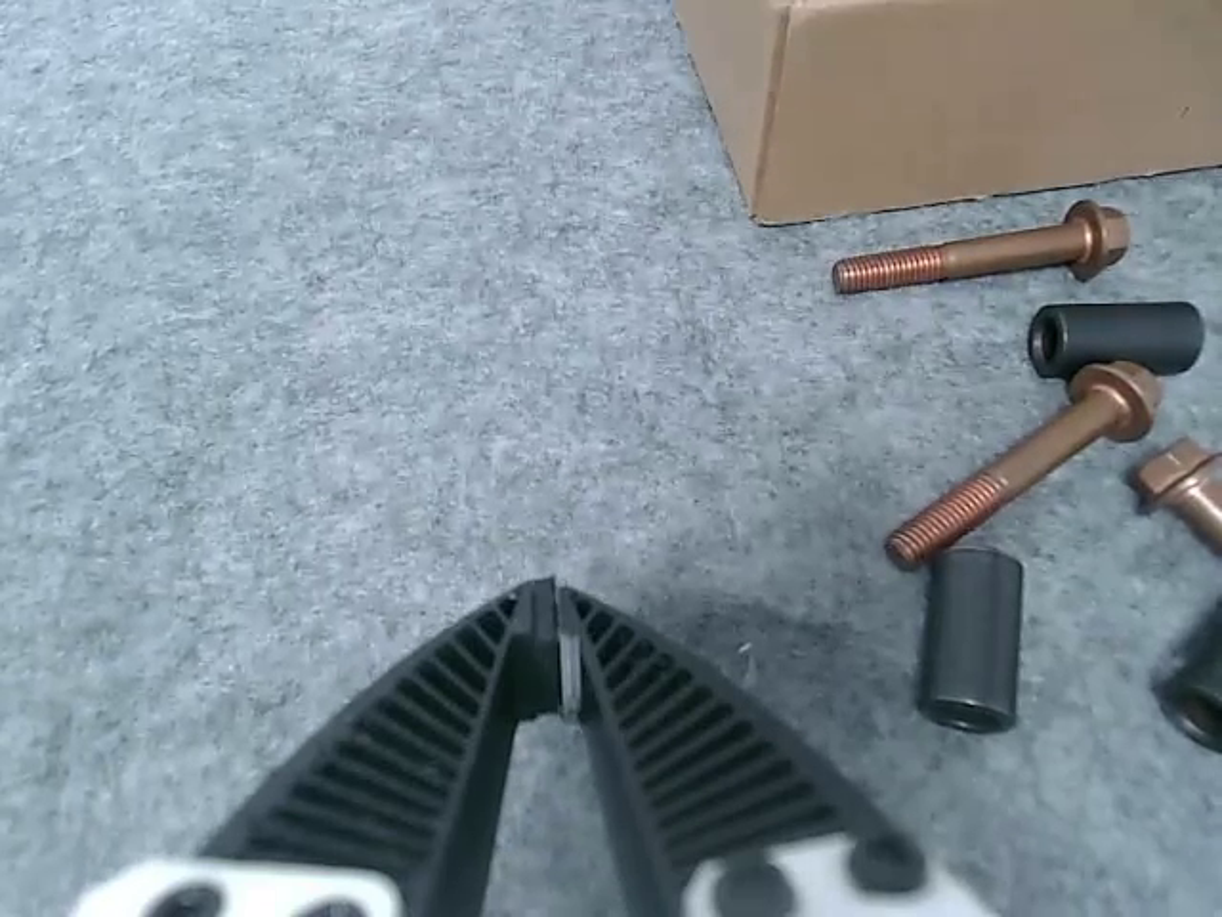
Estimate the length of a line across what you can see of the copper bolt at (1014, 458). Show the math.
True size ≈ 6.7 cm
Endpoints: (905, 522), (1155, 378)
Apparent size = √((1155 - 905)² + (522 - 378)²) = 289 px
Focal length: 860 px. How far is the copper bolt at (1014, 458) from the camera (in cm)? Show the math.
Depth = focal length × true size / apparent size = 860 × 6.7 / 289 = 19.9 cm
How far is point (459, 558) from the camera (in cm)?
19.7
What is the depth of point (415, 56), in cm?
29.2
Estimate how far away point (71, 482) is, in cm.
20.8
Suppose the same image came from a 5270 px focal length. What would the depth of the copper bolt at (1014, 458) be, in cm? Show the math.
Depth = focal length × true size / apparent size = 5270 × 6.7 / 289 = 122.2 cm
